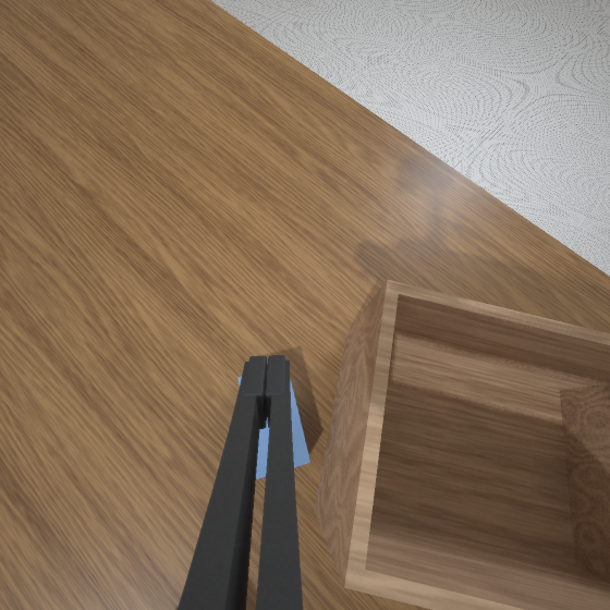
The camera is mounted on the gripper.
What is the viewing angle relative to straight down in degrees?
22 degrees.

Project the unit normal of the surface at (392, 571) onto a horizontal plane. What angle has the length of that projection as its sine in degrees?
90 degrees.

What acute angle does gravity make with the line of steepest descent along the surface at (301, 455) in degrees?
90 degrees.

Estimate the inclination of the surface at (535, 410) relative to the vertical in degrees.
90 degrees.

